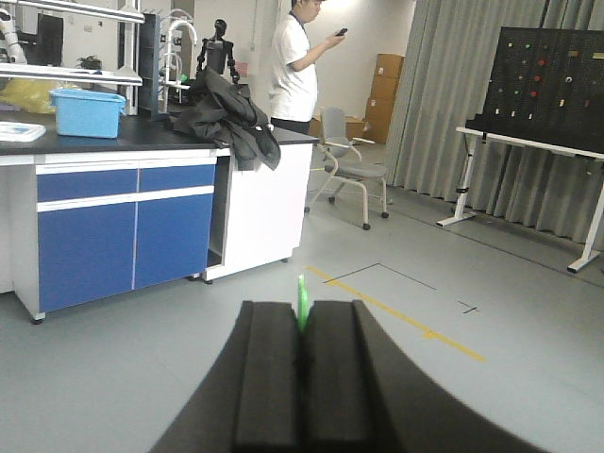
From where the picture was taken, pixel (65,423) is about 1.43 meters away.
From where the picture was taken, pixel (59,325) is about 1.91 meters away.
From where the picture was taken, pixel (591,124) is about 3.14 meters away.
From where the picture was taken, pixel (55,244) is about 1.78 meters away.
From where the picture was taken, pixel (142,287) is about 2.12 meters away.
